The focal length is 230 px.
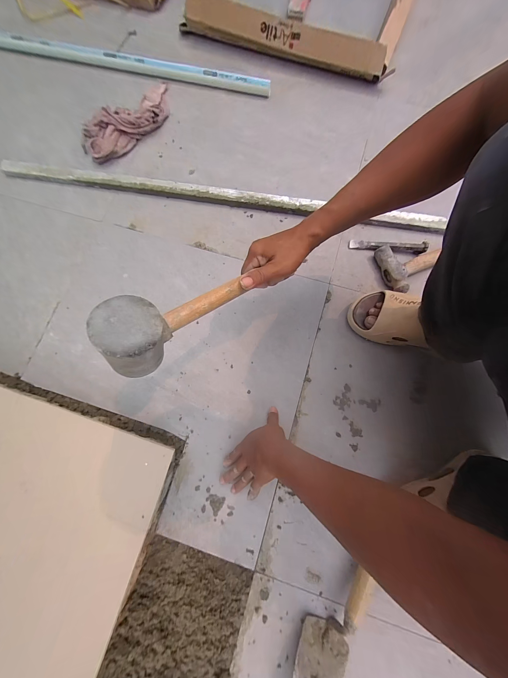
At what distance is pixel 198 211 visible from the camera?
585 mm

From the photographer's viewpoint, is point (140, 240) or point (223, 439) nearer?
point (223, 439)

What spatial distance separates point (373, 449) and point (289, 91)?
0.951m

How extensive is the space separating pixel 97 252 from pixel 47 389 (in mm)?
332

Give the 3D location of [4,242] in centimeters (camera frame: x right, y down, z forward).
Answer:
(-61.1, -23.5, 56.7)

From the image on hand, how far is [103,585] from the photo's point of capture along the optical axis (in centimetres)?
34.4

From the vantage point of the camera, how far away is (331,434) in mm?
481

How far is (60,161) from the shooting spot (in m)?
0.619

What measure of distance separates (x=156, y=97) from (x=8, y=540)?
1021 mm

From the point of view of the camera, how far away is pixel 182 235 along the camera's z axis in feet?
1.881

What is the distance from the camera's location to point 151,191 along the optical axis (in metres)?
0.585

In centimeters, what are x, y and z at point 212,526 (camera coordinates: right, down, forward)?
(-7.9, 35.9, 44.4)

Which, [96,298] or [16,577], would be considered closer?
[16,577]

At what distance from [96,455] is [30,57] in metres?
1.061

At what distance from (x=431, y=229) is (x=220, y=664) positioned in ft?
3.178

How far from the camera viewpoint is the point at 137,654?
39.4cm

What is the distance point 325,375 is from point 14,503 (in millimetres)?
582

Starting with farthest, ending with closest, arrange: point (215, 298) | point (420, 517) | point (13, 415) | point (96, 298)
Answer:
point (96, 298), point (13, 415), point (215, 298), point (420, 517)

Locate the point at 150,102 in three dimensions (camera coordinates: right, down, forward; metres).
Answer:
(-0.287, -0.652, 0.640)

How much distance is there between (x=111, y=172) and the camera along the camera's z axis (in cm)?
58.3

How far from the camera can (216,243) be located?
22.54 inches

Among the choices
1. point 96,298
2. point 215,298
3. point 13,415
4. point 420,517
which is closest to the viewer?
point 420,517

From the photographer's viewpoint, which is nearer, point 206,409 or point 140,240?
point 206,409
